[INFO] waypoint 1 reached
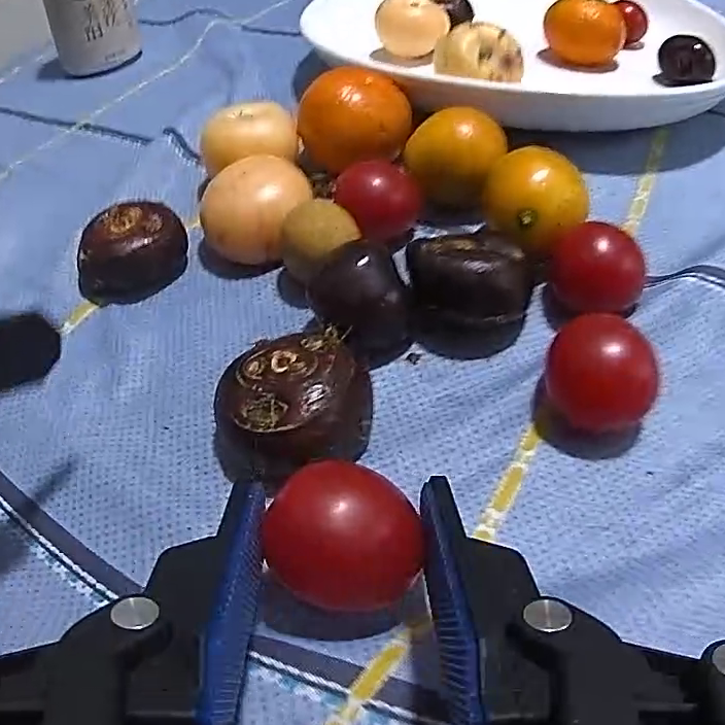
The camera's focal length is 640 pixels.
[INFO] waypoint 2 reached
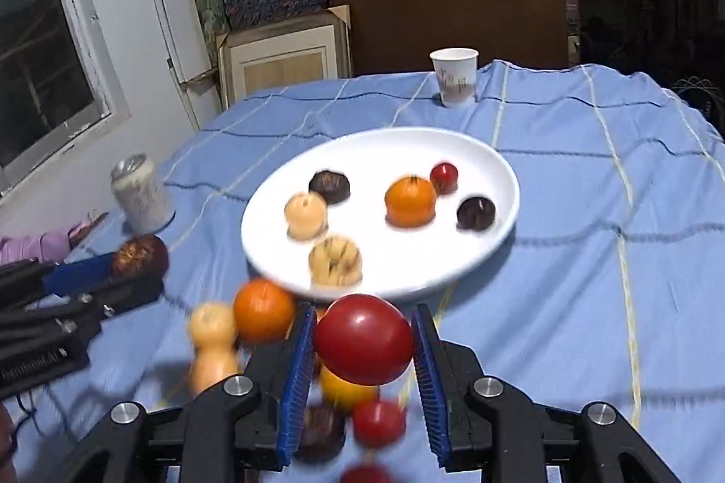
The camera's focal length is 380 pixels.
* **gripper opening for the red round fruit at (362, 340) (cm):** 3.0
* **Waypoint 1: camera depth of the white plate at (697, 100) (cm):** 23.0
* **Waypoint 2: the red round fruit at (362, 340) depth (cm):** 10.6
